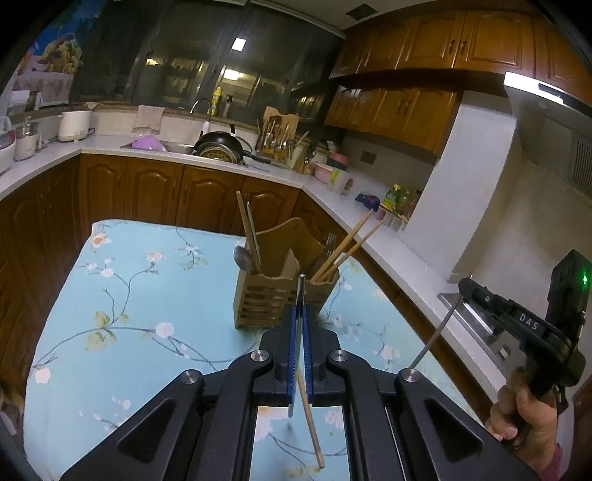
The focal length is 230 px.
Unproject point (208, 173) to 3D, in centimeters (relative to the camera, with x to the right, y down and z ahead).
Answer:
(-47.0, -41.5, 110.4)

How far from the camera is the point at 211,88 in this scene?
134.2cm

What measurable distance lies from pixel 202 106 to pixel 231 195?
89.7 centimetres

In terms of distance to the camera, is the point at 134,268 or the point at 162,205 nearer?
the point at 134,268

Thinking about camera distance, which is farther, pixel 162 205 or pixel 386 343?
pixel 162 205

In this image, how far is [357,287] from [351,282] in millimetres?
28

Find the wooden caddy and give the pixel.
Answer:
[273,300]

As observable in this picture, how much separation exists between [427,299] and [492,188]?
22.10 inches

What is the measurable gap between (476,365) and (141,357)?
2.346 ft

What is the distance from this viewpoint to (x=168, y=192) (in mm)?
1107

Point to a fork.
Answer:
(331, 241)

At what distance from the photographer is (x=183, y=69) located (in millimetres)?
1212

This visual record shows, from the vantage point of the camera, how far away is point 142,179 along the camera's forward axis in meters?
1.03

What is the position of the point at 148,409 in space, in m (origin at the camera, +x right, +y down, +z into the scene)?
(-0.047, 0.048, 0.049)

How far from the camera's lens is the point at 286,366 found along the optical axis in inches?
3.06

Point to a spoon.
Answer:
(242, 256)

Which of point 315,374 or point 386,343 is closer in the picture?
point 315,374

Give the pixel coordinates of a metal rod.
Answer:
(300, 292)

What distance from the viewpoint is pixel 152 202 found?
1.11m

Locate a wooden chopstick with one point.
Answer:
(309, 418)

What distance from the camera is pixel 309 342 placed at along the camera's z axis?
9.3cm

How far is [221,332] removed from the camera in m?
0.38
